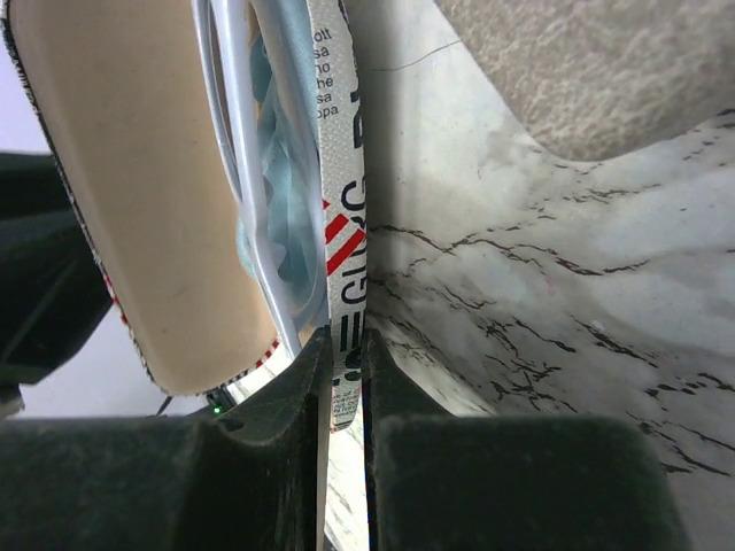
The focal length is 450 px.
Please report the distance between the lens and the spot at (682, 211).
7.1 cm.
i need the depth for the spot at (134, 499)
3.2 cm.
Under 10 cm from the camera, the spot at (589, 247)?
Yes.
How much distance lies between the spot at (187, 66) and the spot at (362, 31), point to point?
5.4 cm.
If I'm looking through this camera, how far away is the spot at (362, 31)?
11.5 cm.
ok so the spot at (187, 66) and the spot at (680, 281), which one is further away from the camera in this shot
The spot at (187, 66).
